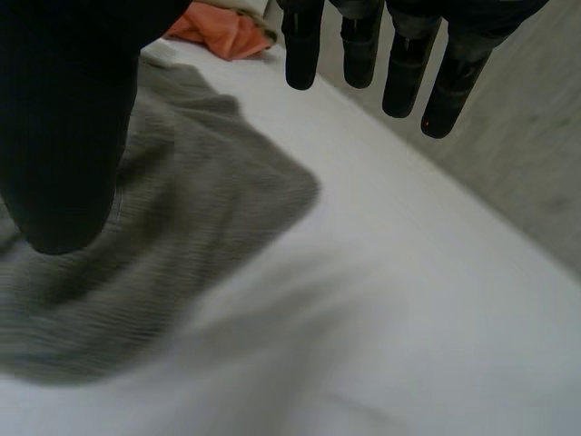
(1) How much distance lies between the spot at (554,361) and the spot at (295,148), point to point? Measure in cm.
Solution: 35.5
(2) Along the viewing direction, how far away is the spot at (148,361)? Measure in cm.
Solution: 18.9
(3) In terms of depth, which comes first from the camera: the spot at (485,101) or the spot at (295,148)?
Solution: spot at (295,148)
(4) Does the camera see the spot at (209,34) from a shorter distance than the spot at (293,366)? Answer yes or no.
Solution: no
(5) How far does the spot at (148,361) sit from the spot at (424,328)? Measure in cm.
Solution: 22.0
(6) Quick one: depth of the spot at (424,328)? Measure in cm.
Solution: 30.0
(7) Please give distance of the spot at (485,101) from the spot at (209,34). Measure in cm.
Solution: 47.1
